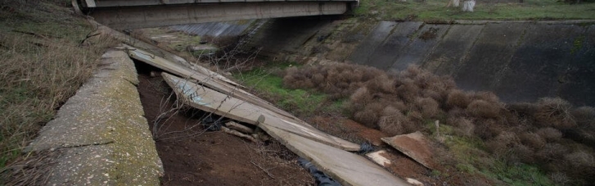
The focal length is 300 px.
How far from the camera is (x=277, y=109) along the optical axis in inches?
280

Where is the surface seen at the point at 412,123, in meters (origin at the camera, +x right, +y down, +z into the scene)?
(2.70, 0.71, 7.06)

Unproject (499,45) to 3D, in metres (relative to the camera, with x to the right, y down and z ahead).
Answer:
(6.94, -1.63, 10.28)

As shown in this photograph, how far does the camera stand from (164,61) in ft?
19.8

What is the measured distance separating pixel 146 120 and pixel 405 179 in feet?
13.5

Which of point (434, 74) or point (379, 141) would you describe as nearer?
point (379, 141)

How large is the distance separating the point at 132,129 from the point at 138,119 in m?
0.29

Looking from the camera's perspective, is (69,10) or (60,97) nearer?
(60,97)

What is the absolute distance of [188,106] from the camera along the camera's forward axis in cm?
348

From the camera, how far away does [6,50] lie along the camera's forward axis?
3869mm

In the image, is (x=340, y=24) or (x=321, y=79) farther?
(x=340, y=24)

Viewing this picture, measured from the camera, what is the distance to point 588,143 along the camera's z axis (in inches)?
241

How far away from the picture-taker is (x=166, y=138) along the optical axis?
2.65m

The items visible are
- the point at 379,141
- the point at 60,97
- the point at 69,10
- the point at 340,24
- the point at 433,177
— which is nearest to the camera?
the point at 60,97

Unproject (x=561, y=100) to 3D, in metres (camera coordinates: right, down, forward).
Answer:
(5.98, 0.17, 6.79)

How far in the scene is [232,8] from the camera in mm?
11875

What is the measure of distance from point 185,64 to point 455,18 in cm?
1082

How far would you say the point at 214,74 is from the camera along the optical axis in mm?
6023

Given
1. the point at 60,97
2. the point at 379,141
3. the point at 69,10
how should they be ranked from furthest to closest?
the point at 69,10, the point at 379,141, the point at 60,97

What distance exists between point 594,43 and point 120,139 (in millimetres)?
11947

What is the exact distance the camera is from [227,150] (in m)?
2.94

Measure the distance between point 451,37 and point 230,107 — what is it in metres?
10.5

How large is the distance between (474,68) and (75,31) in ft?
37.1
